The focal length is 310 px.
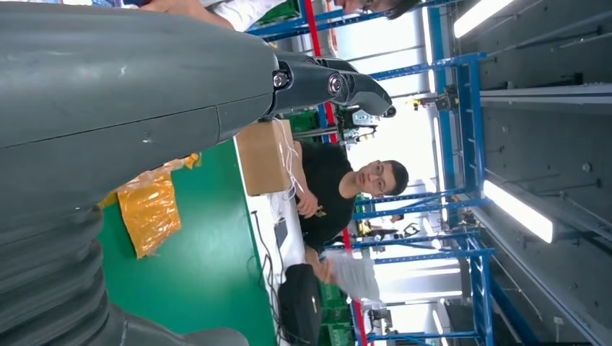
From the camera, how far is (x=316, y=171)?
151.9 centimetres

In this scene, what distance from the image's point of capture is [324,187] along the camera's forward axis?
1.515 metres

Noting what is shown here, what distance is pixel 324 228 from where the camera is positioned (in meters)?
1.564

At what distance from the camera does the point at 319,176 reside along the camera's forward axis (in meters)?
1.515

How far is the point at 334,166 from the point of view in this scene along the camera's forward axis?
1.524m
